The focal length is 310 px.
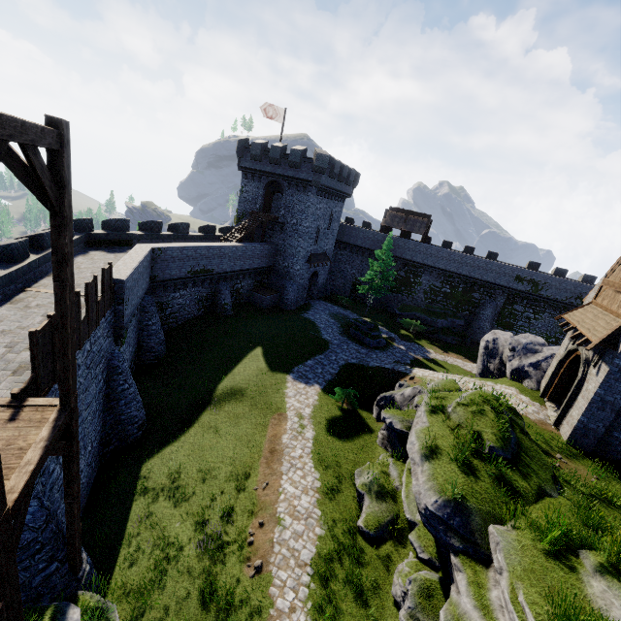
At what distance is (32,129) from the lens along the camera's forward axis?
4.56m

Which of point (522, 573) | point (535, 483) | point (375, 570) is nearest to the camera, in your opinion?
point (522, 573)

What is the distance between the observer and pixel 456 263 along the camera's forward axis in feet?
133

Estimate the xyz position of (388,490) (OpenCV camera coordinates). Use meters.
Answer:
(3.48, 8.01, 13.82)

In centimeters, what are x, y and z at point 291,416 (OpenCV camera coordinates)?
(-113, 634, 1852)

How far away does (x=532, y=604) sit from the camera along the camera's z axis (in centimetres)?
706

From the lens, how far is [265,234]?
3697 cm

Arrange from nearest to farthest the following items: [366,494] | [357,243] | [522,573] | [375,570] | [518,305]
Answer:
1. [522,573]
2. [375,570]
3. [366,494]
4. [518,305]
5. [357,243]

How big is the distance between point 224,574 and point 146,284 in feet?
55.9

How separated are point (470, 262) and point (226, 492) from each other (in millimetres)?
38320

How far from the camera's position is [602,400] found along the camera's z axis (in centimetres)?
1361

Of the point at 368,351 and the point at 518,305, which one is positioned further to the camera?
the point at 518,305

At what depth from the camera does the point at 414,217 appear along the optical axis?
143 ft

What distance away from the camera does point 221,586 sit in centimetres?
1041

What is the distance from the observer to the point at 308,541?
1171cm

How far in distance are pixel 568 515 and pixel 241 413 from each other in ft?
51.4

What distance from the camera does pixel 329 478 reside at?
14.6 meters

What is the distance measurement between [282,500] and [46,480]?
8363 millimetres

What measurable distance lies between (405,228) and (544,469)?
3601 cm

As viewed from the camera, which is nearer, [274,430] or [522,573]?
[522,573]

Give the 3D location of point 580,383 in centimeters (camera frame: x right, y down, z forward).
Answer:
(1307, 354, 1502)

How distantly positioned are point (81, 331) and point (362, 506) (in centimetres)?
1320

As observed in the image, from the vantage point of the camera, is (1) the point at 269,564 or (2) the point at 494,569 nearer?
(2) the point at 494,569
